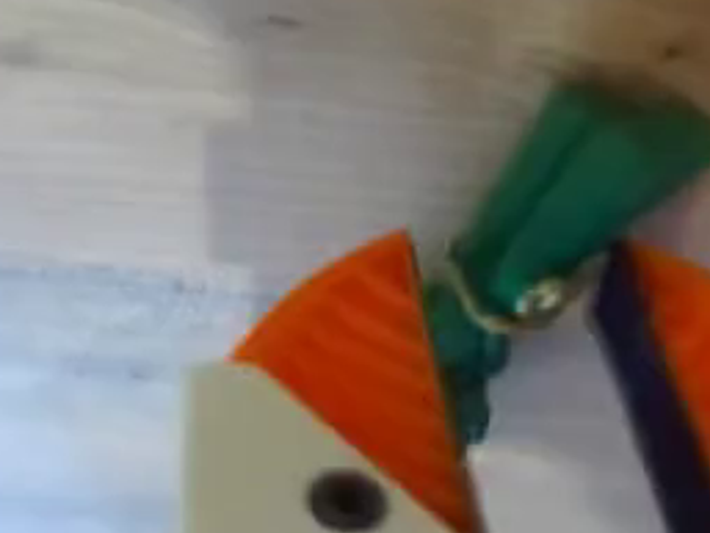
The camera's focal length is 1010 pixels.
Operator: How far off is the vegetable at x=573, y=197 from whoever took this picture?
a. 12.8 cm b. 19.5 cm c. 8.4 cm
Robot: b
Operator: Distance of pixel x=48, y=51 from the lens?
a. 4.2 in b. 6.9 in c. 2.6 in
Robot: b
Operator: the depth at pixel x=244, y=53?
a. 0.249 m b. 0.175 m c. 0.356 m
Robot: b
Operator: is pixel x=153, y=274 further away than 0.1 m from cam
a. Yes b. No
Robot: a
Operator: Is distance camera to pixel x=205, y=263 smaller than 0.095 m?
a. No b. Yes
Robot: a
